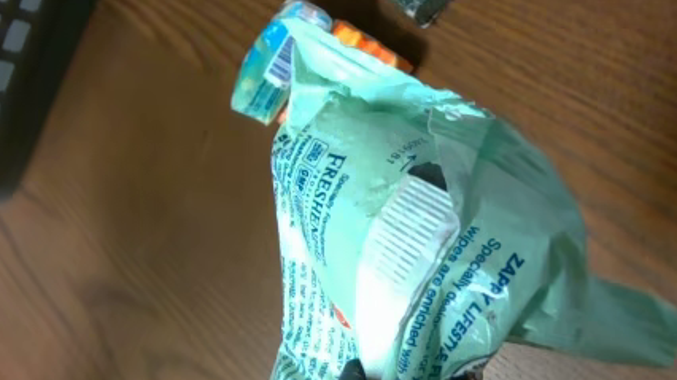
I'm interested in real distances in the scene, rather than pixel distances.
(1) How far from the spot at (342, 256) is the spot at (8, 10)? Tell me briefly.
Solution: Looks like 45.0 cm.
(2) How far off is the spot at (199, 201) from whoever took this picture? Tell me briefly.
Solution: 39.4 cm, roughly.
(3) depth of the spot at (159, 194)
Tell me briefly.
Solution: That's 41.6 cm.
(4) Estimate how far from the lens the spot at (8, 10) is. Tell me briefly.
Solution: Close to 42.8 cm.
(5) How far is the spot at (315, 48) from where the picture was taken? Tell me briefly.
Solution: 11.9 cm, roughly.
